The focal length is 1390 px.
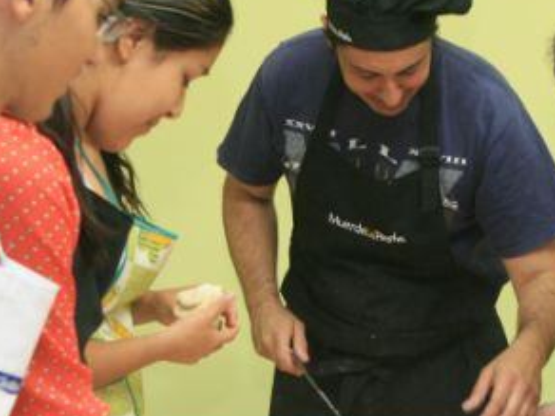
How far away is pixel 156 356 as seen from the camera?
205cm

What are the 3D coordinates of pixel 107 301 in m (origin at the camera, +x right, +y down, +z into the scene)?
(-0.24, 0.13, 2.01)

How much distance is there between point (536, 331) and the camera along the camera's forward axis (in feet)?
8.45

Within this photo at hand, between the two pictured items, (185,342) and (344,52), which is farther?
(344,52)

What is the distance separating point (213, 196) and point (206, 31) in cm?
164

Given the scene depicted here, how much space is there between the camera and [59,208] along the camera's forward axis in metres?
1.50

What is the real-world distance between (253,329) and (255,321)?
0.05ft

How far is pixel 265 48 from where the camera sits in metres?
3.52

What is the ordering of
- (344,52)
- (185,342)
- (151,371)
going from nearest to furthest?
(185,342), (344,52), (151,371)

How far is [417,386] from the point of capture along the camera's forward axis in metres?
2.75

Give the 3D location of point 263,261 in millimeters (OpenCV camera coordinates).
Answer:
(-29, 109, 2865)

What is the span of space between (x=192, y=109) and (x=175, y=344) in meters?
1.52

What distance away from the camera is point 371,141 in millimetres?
2675

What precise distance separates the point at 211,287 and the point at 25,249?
848mm

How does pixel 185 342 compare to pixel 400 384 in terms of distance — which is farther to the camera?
pixel 400 384

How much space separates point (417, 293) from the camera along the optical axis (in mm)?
2728

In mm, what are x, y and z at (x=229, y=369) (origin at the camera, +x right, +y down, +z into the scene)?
(-125, 421, 3639)

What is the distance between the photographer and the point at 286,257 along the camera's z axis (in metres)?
3.60

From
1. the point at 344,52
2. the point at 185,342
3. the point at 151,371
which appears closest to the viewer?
the point at 185,342

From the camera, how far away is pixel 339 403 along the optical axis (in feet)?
9.10

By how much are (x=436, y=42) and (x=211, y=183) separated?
1.02 m

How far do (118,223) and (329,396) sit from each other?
100 cm
